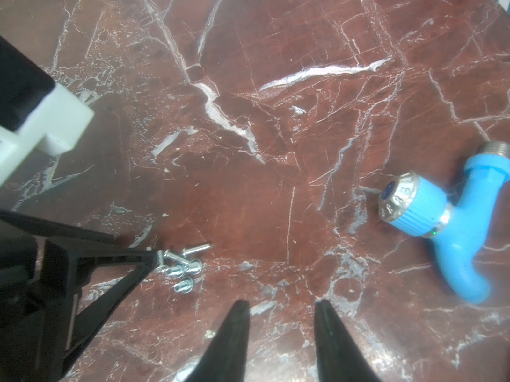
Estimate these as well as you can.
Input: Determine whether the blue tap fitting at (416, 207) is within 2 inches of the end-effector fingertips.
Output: Nope.
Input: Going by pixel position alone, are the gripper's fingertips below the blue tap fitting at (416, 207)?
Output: Yep.
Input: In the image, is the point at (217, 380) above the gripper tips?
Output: Nope.
